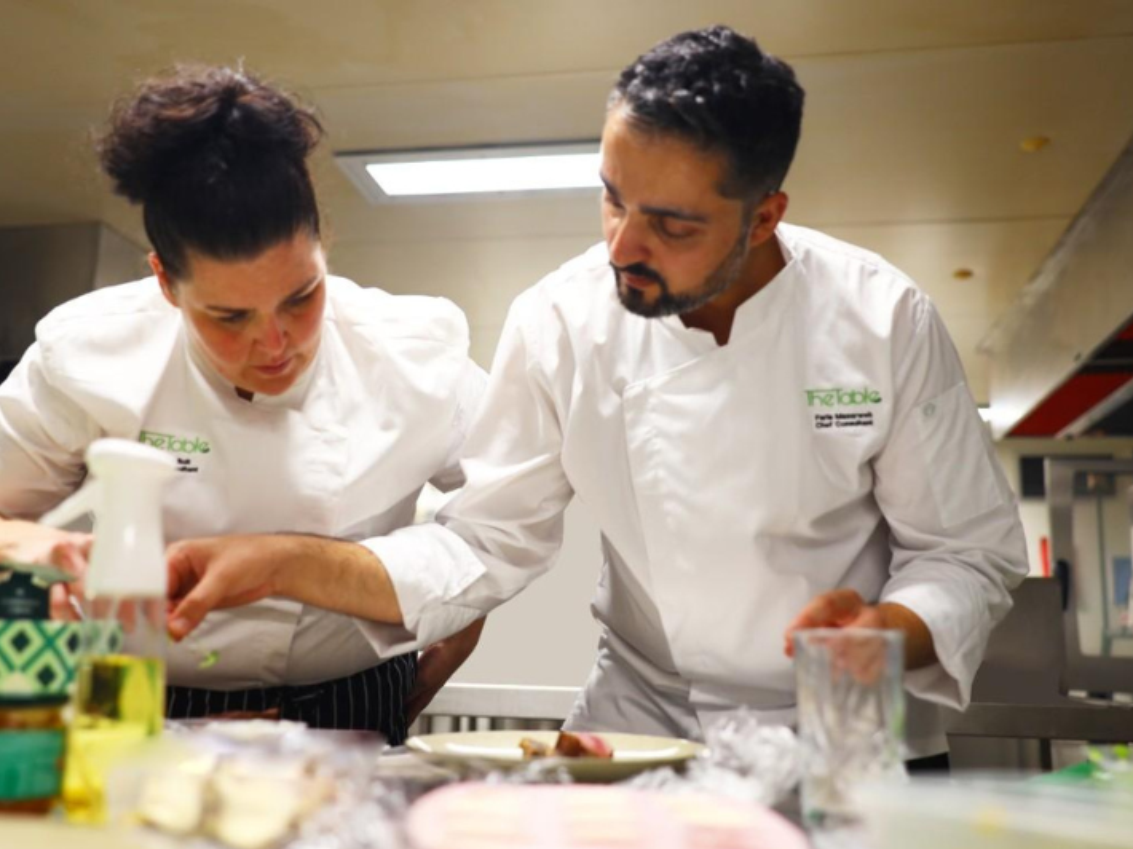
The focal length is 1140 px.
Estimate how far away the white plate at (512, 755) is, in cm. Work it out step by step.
Opposite edges: (406, 746), (697, 754)
True size ≈ 24.7 cm
Apparent size = sqrt((697 - 406)^2 + (754 - 746)^2) = 291 px
Depth = focal length * true size / apparent size = 1140 * 24.7 / 291 = 96.8 cm
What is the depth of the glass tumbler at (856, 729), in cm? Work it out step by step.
Opposite edges: (844, 629), (848, 826)
True size ≈ 14.2 cm
Apparent size = sqrt((848 - 844)^2 + (826 - 629)^2) = 197 px
Depth = focal length * true size / apparent size = 1140 * 14.2 / 197 = 82.2 cm
